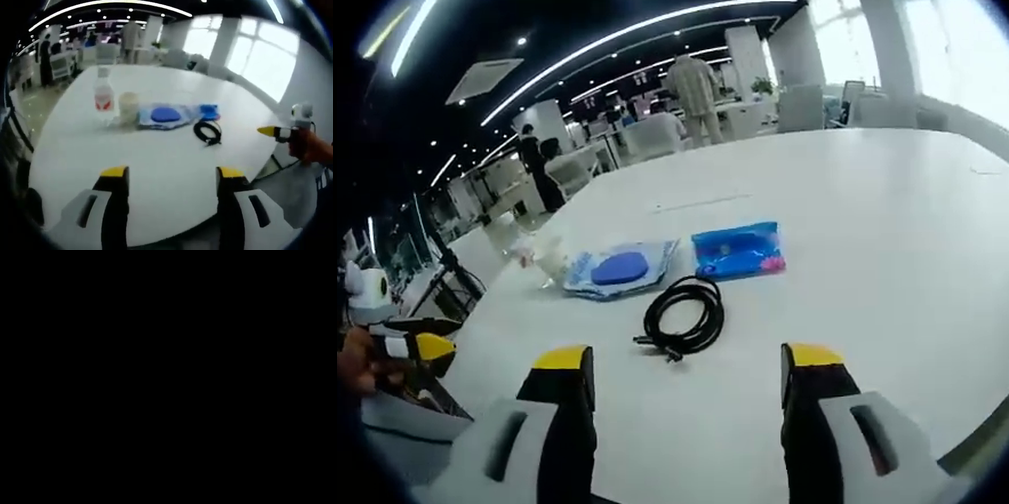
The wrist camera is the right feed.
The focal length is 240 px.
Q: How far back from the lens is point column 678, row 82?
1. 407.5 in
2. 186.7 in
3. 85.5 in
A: 3. 85.5 in
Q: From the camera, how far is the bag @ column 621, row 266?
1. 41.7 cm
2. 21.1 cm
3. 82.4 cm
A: 1. 41.7 cm
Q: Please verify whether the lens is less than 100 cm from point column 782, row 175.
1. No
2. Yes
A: 2. Yes
